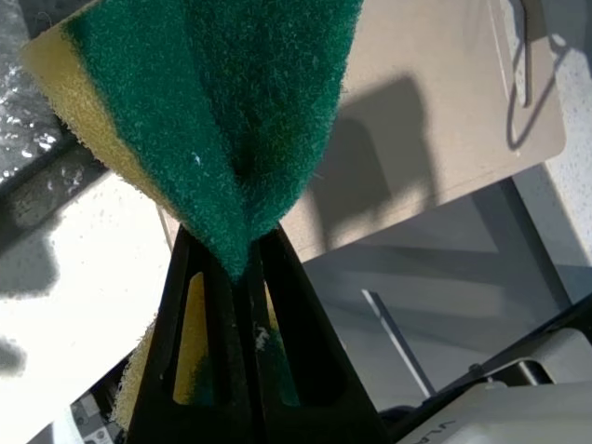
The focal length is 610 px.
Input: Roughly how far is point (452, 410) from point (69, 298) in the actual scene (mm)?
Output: approx. 303 mm
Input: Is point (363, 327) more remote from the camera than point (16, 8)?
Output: yep
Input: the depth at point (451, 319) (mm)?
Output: approx. 844 mm
